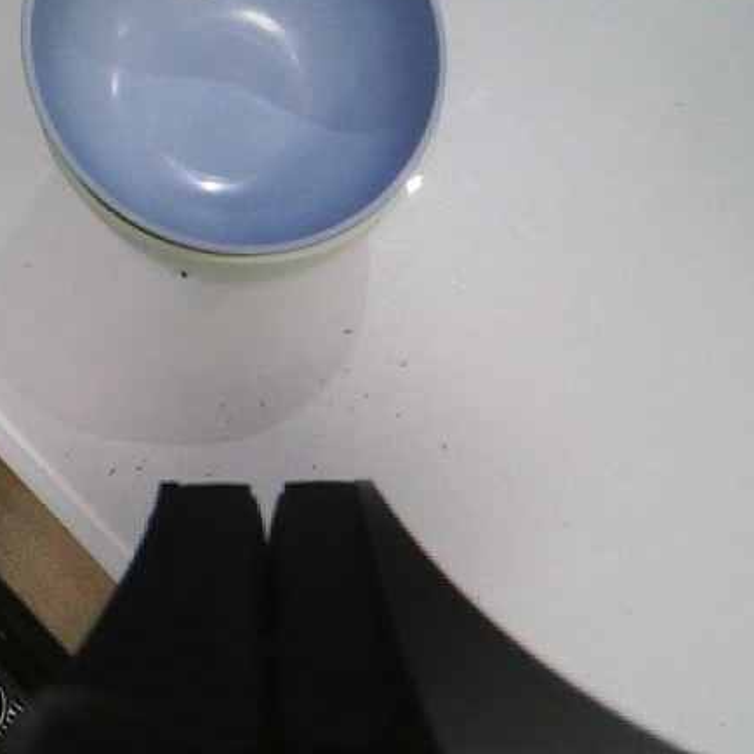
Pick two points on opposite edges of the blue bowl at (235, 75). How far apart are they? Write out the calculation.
True size ~ 13.1 cm
Edges: (30, 87), (440, 87)
Size in the image = 440 - 30 = 410 px
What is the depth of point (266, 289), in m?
0.32
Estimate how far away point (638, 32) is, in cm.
37.8
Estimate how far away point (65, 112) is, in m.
0.28
